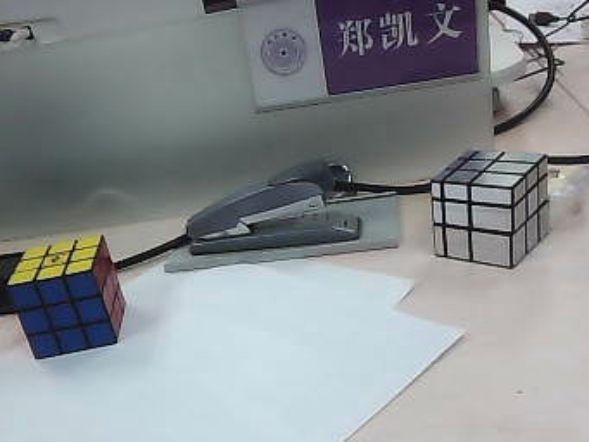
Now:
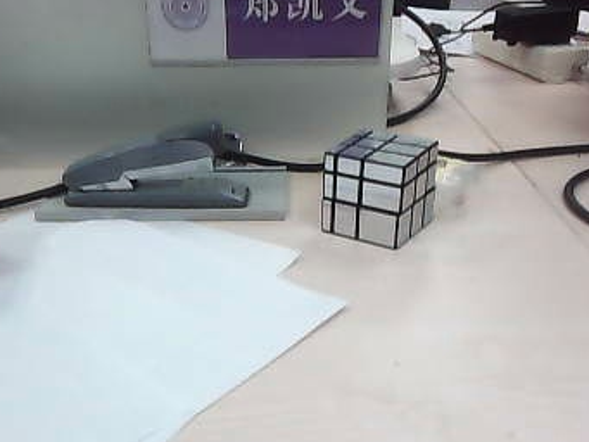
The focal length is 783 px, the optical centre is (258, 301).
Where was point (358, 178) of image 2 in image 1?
[466, 202]
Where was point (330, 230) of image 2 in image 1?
[444, 254]
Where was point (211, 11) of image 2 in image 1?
[308, 53]
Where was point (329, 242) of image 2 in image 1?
[443, 267]
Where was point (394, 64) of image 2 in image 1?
[497, 72]
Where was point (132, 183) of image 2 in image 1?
[249, 228]
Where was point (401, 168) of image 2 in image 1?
[509, 188]
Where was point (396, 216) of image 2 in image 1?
[509, 236]
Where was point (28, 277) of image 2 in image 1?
[163, 330]
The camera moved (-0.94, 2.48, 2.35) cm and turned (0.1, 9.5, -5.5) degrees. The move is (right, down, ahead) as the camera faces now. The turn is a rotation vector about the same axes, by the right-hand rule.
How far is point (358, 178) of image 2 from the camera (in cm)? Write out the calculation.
Match in image 1: (466, 202)
Lens distortion: small
With the camera's turn undone = (466, 202) rotated by (-0.1, -9.5, 5.5) degrees = (340, 220)
Shift in y = 220 - 178 = 42 px
Pixels from centre = 220 - 301 = -81 px
Depth = (focal length × move down - pixels from centre × move ahead) / shift = (783 × 2.48 - (-81) × 2.35) / 42 = (1941.84 - (-190.35)) / 42 = 2132.19 / 42 = 50.8 cm
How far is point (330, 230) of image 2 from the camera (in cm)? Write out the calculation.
Match in image 1: (444, 254)
Lens distortion: small
With the camera's turn undone = (444, 254) rotated by (-0.1, -9.5, 5.5) degrees = (315, 268)
Shift in y = 268 - 230 = 38 px
Pixels from centre = 268 - 301 = -33 px
Depth = (focal length × move down - pixels from centre × move ahead) / shift = (783 × 2.48 - (-33) × 2.35) / 38 = (1941.84 - (-77.55)) / 38 = 2019.39 / 38 = 53.1 cm
